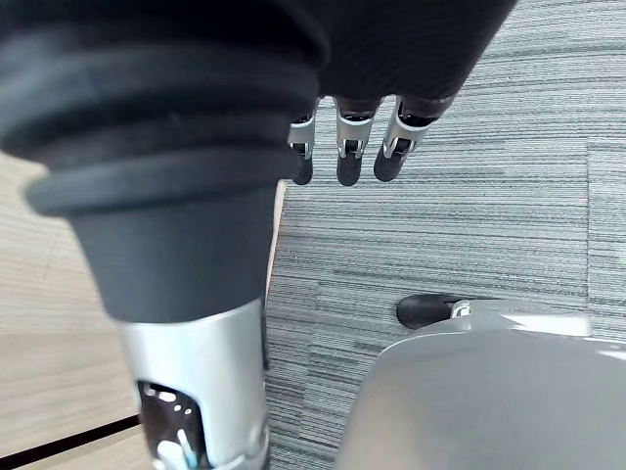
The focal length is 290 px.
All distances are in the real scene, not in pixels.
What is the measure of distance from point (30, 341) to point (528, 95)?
843mm

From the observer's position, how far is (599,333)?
0.47 meters

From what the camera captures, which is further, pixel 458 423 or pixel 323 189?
pixel 323 189

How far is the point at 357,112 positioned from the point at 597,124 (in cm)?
68.6

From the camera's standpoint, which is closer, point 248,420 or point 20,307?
point 248,420

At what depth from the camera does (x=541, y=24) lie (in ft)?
1.98

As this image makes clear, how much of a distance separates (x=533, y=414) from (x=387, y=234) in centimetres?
50.7

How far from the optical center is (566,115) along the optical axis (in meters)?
0.55

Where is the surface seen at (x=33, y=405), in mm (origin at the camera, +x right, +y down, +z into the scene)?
(-219, 128, 231)

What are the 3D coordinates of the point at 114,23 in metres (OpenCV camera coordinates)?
(-0.025, -0.029, 0.038)

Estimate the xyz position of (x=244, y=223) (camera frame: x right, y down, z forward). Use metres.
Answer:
(-0.011, -0.004, 0.054)

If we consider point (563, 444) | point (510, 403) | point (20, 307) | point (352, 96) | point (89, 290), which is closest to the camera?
point (352, 96)

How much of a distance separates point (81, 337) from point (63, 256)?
7.6 cm

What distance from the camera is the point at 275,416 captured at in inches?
23.34

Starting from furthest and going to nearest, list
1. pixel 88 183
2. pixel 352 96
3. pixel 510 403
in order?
pixel 510 403, pixel 352 96, pixel 88 183

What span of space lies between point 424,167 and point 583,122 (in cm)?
29.2

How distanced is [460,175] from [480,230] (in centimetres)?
11.9

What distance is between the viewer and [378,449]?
0.401ft

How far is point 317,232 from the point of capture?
653mm

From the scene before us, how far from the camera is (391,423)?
5.14 inches

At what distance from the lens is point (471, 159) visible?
0.59 meters

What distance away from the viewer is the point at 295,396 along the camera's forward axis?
1.937ft

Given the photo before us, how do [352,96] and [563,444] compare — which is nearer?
[352,96]
